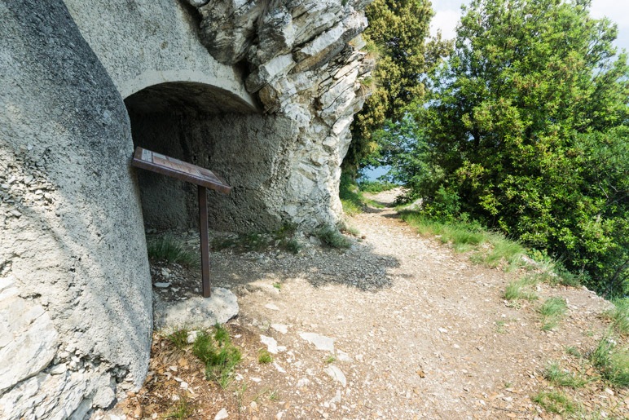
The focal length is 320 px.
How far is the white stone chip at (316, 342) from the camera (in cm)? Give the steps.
Opposite edges: (299, 335), (334, 347)
Real size: about 41.3 cm
Size in pixels = sqrt((334 - 299)^2 + (347 - 335)^2) = 37 px
Depth = focal length * real size / size in pixels = 320 * 41.3 / 37 = 357.2 cm
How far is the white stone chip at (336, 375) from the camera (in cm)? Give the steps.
Opposite edges: (325, 367), (345, 386)
Real size: about 26.7 cm
Size in pixels = sqrt((345 - 325)^2 + (386 - 367)^2) = 28 px
Depth = focal length * real size / size in pixels = 320 * 26.7 / 28 = 305.1 cm
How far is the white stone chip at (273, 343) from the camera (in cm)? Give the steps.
Opposite edges: (259, 335), (283, 351)
Real size: about 29.4 cm
Size in pixels = sqrt((283 - 259)^2 + (351 - 335)^2) = 29 px
Depth = focal length * real size / size in pixels = 320 * 29.4 / 29 = 324.4 cm
